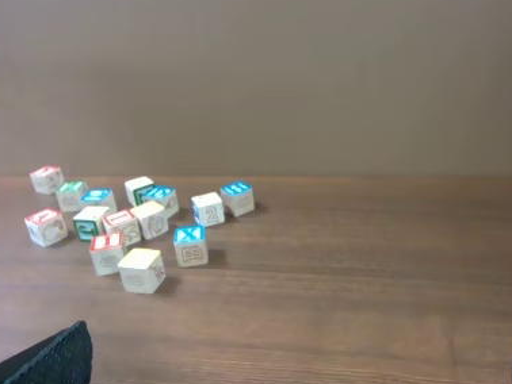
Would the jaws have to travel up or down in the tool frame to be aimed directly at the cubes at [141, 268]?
down

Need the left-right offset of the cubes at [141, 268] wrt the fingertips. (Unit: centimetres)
14.8 centimetres to the left

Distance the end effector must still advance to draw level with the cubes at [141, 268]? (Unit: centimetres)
25.9 centimetres

